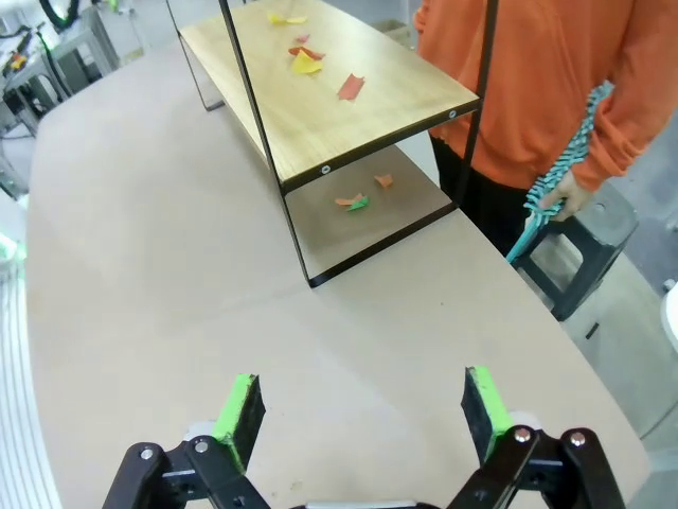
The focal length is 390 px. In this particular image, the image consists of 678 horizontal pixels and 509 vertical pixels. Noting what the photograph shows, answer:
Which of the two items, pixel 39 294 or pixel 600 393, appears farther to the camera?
pixel 39 294

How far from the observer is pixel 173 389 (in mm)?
391

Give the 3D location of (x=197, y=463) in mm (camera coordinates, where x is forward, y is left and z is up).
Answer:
(89, 35, -52)

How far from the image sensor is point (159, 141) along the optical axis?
2.067 feet

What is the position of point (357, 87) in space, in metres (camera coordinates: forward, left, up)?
(0.323, -0.026, 0.160)

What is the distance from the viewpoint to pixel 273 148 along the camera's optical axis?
0.996 ft

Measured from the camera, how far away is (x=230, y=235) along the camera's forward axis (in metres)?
0.481

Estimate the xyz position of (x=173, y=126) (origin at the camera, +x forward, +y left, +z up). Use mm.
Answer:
(643, 286, 255)

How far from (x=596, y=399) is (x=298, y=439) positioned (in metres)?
0.290

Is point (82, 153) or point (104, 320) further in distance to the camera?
point (82, 153)

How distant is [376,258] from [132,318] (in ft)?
1.028

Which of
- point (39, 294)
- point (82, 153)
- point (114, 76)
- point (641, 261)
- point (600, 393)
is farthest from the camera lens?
point (641, 261)

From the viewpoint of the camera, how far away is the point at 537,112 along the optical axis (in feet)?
1.540

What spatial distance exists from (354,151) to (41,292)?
56.1 centimetres

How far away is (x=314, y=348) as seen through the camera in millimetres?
383

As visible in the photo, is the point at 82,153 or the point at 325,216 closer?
the point at 325,216

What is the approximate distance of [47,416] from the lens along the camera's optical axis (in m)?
0.401

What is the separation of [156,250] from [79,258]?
0.163m

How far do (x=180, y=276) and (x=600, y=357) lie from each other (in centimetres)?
117.7

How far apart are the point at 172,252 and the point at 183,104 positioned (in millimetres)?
358

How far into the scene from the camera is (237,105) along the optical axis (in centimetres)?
34.6

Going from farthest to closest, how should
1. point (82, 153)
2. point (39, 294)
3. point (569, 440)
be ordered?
point (82, 153) → point (39, 294) → point (569, 440)

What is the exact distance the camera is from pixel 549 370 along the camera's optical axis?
1.039 feet
